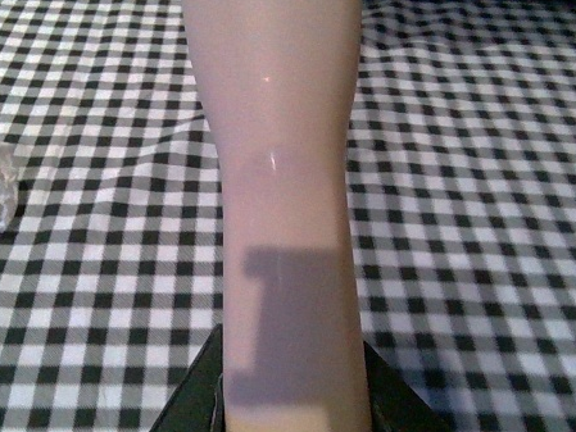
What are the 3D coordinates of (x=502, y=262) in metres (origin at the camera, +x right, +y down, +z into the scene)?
(0.127, 0.028, 0.316)

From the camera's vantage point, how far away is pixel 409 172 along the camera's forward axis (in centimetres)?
35.8

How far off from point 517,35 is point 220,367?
1.615 feet

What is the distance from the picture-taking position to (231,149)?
0.308 ft

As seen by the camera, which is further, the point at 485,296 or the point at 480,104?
the point at 480,104

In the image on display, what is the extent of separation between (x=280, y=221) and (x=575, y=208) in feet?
1.064

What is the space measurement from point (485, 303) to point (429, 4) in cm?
32.8

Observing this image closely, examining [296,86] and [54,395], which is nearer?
[296,86]

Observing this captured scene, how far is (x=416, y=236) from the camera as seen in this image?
32.4cm

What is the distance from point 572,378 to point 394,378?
0.771 feet

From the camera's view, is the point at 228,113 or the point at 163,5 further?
the point at 163,5

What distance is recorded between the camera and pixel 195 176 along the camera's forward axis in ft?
1.119

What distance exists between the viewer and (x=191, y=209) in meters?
0.321

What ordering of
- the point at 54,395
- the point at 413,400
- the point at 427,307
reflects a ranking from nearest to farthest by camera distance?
the point at 413,400, the point at 54,395, the point at 427,307

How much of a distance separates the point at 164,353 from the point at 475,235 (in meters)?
0.201

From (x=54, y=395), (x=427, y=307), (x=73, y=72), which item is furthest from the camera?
(x=73, y=72)

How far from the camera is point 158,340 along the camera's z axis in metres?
0.260

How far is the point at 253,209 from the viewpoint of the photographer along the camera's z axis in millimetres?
87

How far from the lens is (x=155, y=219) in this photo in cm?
31.3

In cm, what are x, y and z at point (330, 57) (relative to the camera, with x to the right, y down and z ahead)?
(0.8, -3.0, 9.8)

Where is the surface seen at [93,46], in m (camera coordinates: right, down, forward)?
(-0.167, -0.145, 0.425)

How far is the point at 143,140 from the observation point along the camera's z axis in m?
0.360

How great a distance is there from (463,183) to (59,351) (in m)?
0.273
